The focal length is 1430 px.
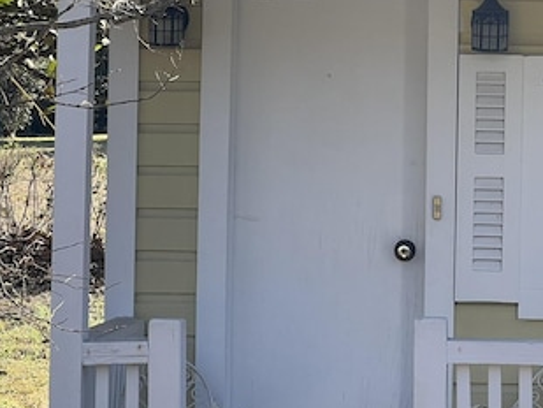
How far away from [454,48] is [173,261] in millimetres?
1393

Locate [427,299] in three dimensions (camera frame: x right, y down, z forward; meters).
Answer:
(0.61, 0.37, 5.58)

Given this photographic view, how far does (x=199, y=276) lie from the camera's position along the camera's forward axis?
223 inches

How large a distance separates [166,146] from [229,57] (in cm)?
44

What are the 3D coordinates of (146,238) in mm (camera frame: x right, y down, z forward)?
(-497, 137, 5742)

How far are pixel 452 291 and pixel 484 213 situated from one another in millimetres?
327

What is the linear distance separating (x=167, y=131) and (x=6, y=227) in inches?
143

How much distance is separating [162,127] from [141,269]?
22.6 inches

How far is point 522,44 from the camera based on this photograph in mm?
5544

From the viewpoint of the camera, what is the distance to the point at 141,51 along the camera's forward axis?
5.72 m

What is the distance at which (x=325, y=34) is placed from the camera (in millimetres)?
5723

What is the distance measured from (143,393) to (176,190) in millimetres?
823

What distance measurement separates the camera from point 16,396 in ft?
31.7

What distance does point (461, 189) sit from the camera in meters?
5.57

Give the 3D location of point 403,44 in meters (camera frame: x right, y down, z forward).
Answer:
(0.52, -0.63, 5.68)

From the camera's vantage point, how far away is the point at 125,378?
528cm

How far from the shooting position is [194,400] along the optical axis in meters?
5.63

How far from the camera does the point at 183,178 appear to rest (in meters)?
5.72
